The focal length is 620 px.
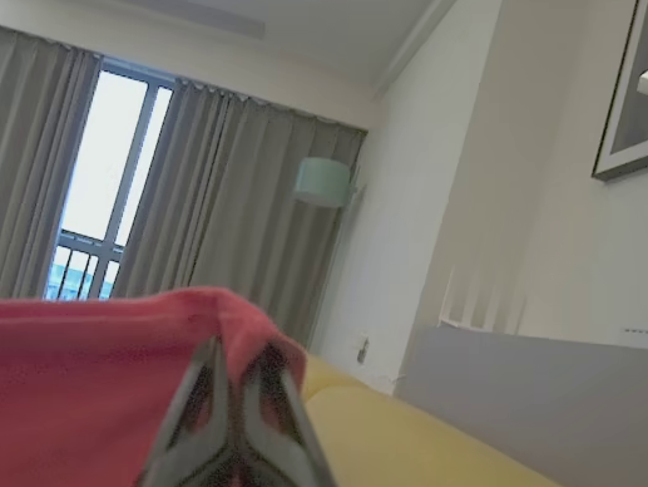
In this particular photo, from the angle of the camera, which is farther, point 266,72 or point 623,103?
point 266,72

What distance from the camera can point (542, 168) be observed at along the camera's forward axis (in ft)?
6.746

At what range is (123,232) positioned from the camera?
12.555ft

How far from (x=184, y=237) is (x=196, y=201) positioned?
23.7 centimetres

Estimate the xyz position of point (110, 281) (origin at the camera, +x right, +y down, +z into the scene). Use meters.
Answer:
(-1.340, 0.237, 3.746)

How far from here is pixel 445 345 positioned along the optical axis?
1687mm

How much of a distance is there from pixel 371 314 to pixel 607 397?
1.501 metres

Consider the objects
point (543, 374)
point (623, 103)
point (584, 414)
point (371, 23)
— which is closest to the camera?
point (584, 414)

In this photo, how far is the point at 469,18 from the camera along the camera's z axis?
7.986 feet

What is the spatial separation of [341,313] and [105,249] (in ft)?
5.501

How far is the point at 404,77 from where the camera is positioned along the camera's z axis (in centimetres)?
335.4

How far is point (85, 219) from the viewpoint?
3.819 metres

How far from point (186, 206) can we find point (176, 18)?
44.31 inches

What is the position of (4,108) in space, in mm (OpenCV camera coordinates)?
(-1974, -845, 3665)

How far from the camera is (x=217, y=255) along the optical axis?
3.767 m

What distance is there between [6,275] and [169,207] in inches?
42.84

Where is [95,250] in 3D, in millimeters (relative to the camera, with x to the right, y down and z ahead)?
(-1452, 39, 3794)

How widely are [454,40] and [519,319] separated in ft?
3.808

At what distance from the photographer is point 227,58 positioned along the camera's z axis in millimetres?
3851

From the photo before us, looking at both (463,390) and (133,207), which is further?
(133,207)

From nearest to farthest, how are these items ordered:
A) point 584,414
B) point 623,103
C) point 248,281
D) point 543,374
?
point 584,414 < point 543,374 < point 623,103 < point 248,281

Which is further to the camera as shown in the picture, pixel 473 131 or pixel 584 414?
pixel 473 131

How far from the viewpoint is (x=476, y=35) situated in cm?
225.5
